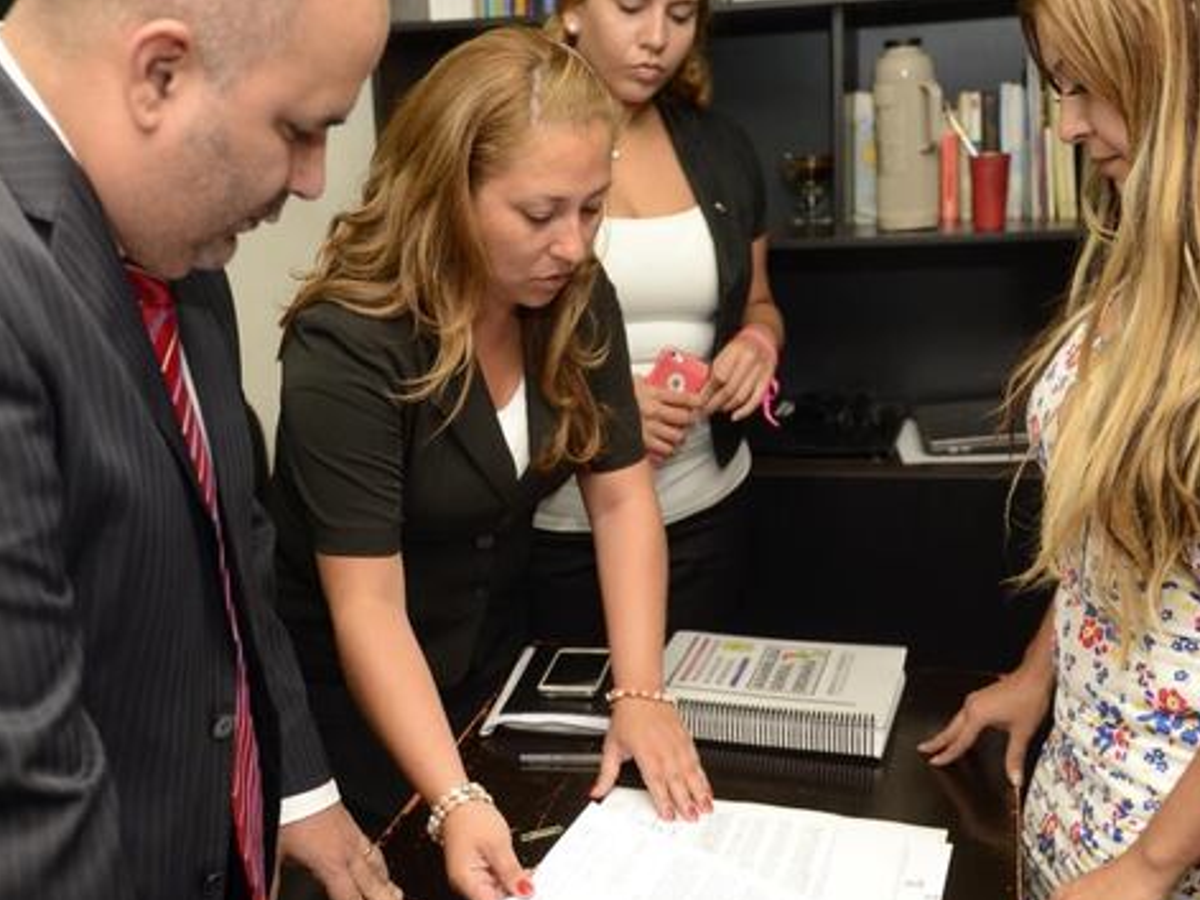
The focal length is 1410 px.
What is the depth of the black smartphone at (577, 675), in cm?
155.9
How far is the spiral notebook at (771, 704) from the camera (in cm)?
143.1
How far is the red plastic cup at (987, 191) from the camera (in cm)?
273.0
